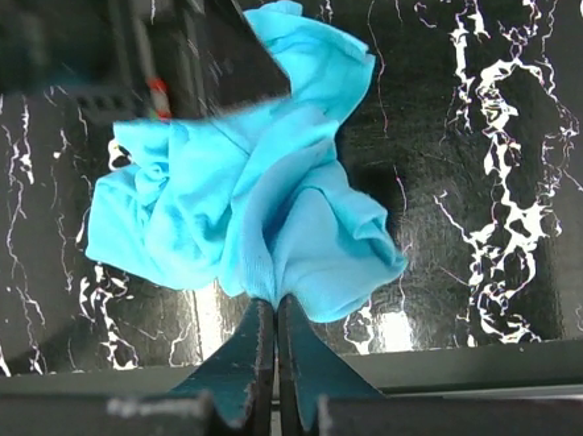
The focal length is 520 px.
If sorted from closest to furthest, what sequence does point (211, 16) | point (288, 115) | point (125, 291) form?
point (211, 16), point (288, 115), point (125, 291)

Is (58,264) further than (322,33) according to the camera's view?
Yes

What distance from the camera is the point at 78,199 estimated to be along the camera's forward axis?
1.481ft

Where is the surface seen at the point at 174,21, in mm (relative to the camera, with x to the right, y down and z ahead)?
(-53, -89, 236)

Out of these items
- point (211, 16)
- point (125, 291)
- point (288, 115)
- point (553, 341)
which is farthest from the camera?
point (125, 291)

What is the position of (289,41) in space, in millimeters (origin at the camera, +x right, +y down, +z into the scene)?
(-2, -126, 375)

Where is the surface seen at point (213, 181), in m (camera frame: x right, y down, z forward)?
(-0.053, -0.025, 0.351)

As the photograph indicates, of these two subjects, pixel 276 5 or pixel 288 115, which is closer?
pixel 288 115

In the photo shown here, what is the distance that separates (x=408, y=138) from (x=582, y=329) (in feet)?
0.645

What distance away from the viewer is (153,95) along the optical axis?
0.837ft

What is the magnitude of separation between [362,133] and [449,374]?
20.5 cm

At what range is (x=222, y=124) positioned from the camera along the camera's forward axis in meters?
0.352

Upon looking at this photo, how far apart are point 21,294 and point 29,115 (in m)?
0.162

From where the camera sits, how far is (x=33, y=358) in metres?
0.464

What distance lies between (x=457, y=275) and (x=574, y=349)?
10.5 cm

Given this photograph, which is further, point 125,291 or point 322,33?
point 125,291

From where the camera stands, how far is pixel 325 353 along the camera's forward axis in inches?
3.91

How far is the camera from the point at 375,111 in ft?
1.343

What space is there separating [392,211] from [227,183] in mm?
138

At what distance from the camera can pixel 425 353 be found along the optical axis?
41.1 cm

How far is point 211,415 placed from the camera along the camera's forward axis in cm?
3.8

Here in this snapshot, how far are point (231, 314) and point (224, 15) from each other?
0.252 metres

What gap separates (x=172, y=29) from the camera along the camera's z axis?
23.8cm
